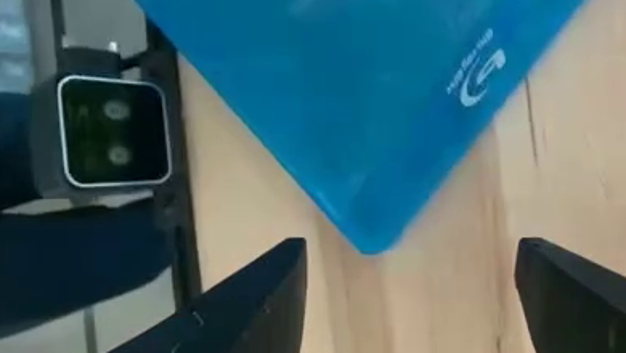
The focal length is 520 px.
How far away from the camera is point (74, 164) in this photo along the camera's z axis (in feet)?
0.677

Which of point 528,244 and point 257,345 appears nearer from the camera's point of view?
point 257,345

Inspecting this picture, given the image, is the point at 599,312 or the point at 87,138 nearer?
the point at 599,312

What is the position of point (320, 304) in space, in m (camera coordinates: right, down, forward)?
(0.003, 0.047, 0.195)

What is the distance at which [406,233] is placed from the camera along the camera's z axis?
0.171 m

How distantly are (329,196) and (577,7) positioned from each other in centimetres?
9.8

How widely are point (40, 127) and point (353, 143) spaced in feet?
0.393

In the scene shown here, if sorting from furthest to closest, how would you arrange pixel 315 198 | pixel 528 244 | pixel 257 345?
pixel 315 198 > pixel 528 244 > pixel 257 345

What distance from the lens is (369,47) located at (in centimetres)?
16.6

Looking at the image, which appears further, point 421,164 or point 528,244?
point 421,164

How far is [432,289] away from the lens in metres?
0.165

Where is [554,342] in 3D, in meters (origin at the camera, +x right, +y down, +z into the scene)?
(0.044, 0.030, 0.090)

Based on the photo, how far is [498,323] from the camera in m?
0.151

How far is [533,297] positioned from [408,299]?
74mm

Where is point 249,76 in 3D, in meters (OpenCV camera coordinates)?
(-0.023, -0.038, 0.202)

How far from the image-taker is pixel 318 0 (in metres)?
0.179

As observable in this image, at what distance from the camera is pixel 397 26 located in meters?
0.159

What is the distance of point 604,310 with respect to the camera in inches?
2.90

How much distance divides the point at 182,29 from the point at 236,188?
0.072 meters

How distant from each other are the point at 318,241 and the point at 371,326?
1.43 inches

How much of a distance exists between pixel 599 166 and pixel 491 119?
0.109ft

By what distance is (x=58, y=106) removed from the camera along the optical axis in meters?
0.205

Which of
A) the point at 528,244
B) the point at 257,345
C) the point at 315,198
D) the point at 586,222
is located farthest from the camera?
the point at 315,198
